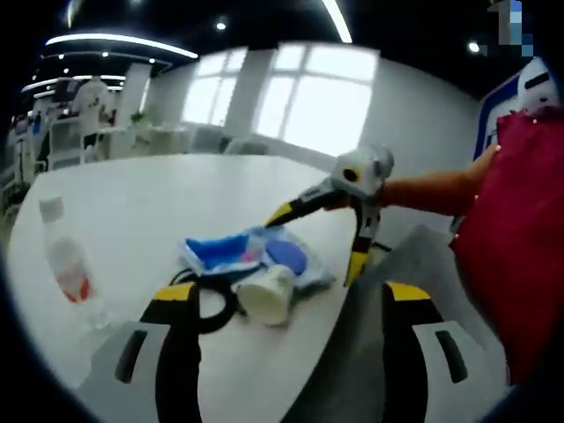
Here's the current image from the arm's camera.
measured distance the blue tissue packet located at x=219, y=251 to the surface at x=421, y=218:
2.54 m
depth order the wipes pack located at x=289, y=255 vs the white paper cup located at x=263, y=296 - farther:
the wipes pack
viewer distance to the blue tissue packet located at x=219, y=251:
0.30 m
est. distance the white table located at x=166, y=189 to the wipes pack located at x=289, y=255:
0.48 m
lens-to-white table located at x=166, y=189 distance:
0.54 m
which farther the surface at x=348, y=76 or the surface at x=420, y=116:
the surface at x=348, y=76
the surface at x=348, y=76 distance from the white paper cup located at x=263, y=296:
2.82 m
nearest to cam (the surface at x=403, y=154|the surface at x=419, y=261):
the surface at x=419, y=261
